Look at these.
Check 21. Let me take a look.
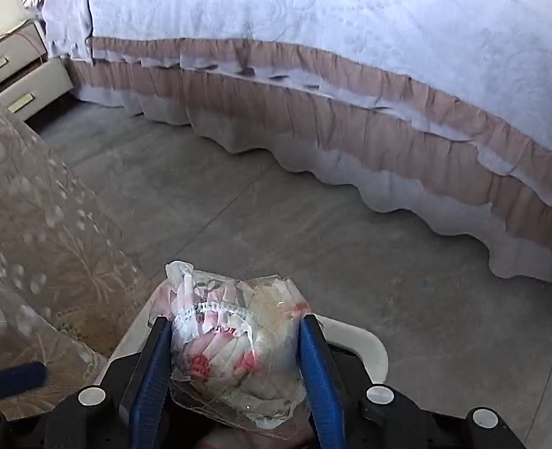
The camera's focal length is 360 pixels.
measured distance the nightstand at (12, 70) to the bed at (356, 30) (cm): 129.2
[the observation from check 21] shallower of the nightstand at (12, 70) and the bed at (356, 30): bed
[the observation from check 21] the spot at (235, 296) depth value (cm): 11.8
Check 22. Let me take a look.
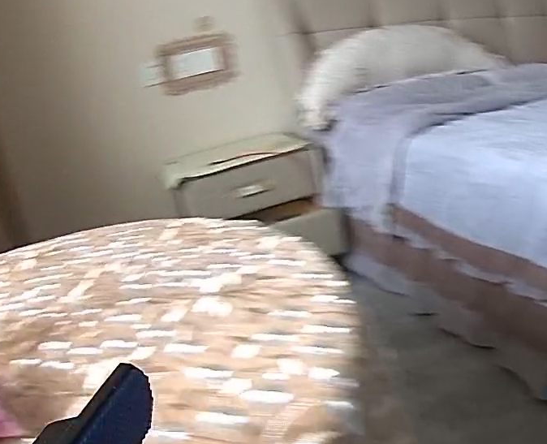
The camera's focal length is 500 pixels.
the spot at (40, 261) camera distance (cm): 67.1
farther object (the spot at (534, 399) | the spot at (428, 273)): spot at (428, 273)
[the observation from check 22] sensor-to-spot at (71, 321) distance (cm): 46.8
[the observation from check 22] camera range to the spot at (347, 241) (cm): 157.7
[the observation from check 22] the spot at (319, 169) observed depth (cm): 161.7
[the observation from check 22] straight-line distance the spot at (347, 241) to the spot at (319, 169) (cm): 25.2
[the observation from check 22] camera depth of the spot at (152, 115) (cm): 175.3
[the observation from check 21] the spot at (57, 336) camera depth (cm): 23.4
